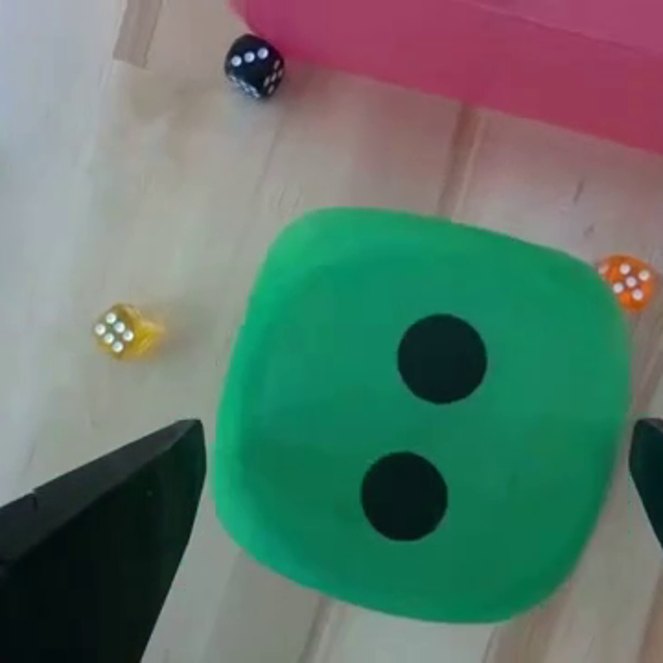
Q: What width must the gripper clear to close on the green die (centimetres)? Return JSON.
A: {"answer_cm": 7.3}
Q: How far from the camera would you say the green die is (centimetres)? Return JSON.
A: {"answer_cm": 10.9}
